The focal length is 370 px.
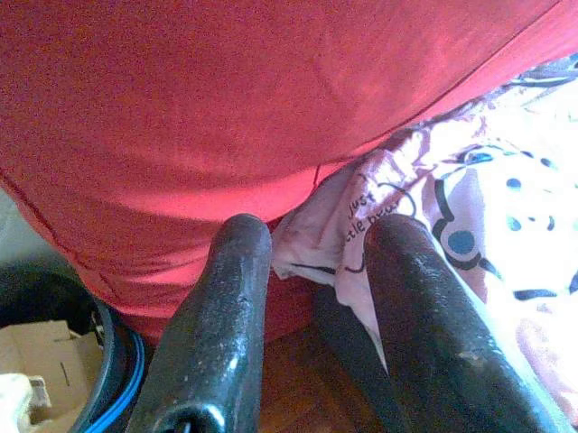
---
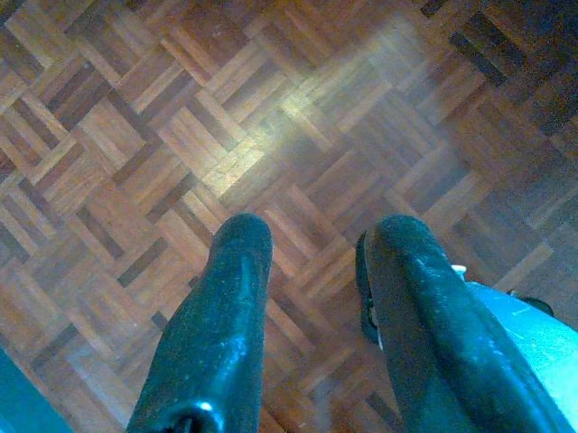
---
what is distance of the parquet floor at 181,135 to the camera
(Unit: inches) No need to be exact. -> 27 inches
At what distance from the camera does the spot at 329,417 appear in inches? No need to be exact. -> 26 inches
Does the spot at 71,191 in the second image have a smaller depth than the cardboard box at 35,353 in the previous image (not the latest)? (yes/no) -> no
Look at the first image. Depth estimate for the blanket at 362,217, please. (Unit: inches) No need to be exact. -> 17 inches
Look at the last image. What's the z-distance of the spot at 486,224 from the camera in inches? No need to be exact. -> 25 inches
